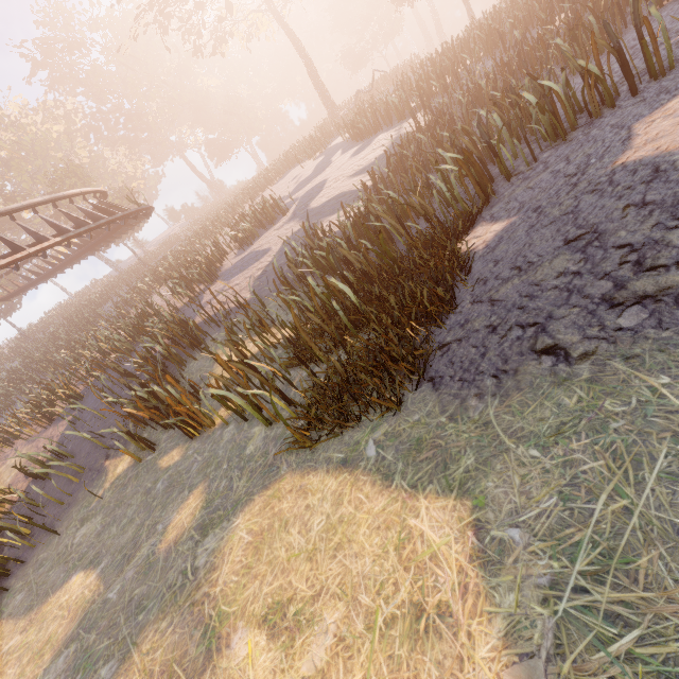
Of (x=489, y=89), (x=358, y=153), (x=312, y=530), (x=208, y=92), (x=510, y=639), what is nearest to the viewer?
(x=510, y=639)

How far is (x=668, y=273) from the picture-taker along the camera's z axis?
8.27 ft

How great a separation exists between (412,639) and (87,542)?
710 cm

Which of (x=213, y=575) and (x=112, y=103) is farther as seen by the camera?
(x=112, y=103)

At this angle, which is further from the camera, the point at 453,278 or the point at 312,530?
the point at 453,278

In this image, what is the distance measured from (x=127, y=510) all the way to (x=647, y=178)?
9.03 metres

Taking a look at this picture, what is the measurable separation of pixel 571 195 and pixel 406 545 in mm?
4577

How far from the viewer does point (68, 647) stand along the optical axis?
4109mm

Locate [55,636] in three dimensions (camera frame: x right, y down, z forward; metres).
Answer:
(-3.80, 3.97, 4.54)

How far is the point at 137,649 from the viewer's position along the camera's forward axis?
3.26m

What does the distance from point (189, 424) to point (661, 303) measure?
7410mm

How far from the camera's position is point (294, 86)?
239ft

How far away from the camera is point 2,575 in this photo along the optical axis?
23.2 feet

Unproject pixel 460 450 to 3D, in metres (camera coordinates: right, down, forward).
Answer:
(0.91, 0.83, 2.55)

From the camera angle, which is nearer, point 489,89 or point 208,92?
point 489,89

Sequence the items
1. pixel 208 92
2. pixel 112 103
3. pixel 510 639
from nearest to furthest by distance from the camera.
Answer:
pixel 510 639
pixel 208 92
pixel 112 103

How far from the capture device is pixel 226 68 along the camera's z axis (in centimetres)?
6122

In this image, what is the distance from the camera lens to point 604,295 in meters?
2.77

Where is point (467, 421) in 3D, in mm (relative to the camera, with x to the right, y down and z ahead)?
(1024, 658, 2719)

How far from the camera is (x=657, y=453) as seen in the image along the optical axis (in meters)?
1.75

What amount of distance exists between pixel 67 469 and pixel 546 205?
12422mm

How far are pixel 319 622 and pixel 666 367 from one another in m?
2.72

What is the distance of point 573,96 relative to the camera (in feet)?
20.6
